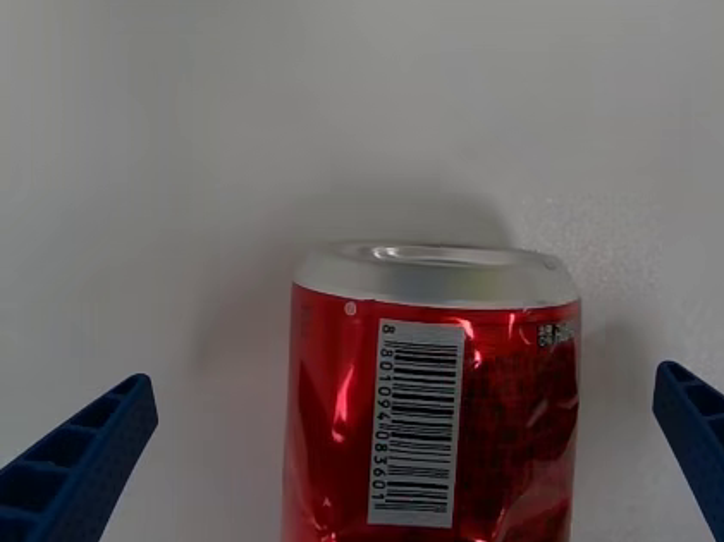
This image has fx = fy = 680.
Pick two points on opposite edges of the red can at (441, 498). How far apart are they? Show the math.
Actual size ≈ 4.9 cm
Endpoints: (285, 491), (570, 505)
Apparent size = sqrt((570 - 285)^2 + (505 - 491)^2) = 285 px
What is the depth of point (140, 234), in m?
0.148
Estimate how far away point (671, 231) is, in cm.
15.4
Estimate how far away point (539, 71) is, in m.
0.154
